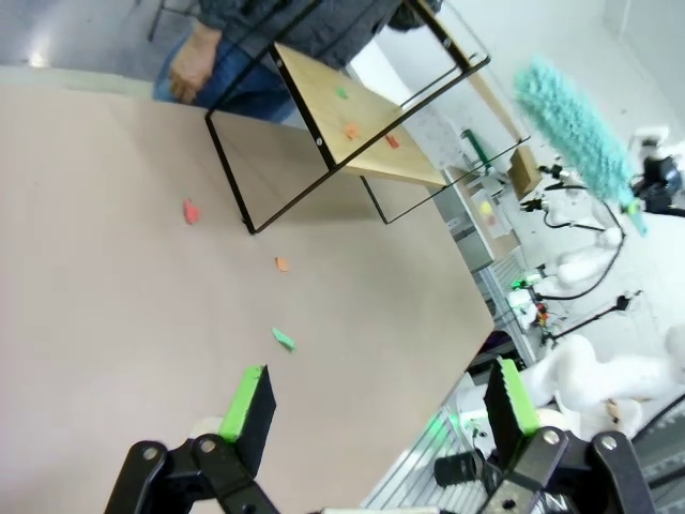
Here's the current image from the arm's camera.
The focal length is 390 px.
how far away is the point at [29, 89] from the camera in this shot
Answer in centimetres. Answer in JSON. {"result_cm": 30.6}
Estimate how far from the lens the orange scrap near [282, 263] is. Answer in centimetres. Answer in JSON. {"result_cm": 52.6}
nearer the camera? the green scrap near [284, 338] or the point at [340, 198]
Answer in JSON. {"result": "green scrap near [284, 338]"}
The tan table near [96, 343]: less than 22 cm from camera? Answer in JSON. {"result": false}
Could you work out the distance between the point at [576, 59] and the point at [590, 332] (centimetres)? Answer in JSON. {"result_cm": 265.9}
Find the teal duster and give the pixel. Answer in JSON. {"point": [573, 123]}
